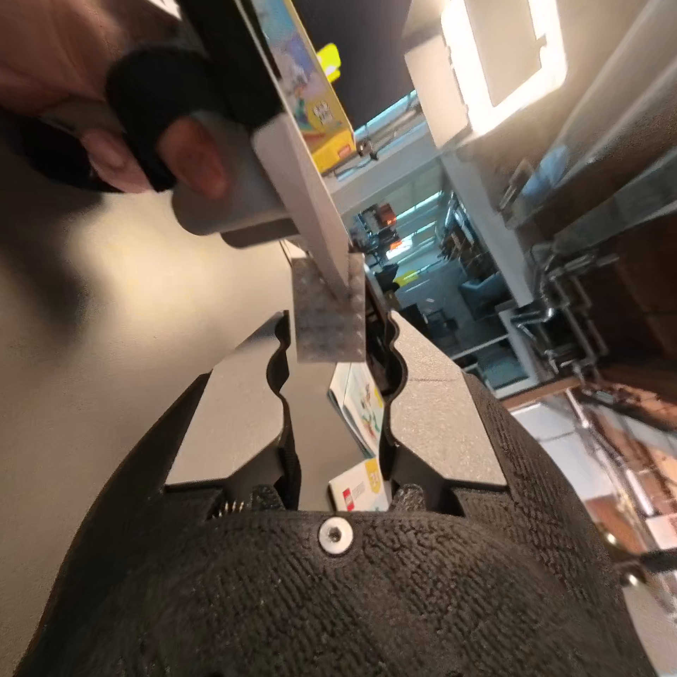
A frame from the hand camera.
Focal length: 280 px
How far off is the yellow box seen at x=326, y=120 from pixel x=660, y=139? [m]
3.586 metres
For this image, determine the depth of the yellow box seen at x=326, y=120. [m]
0.287 metres
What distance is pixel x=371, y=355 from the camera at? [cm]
333.1 centimetres
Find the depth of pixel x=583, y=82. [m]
2.529 metres
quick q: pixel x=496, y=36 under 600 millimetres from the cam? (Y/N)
Y
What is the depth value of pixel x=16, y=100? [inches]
4.5 inches
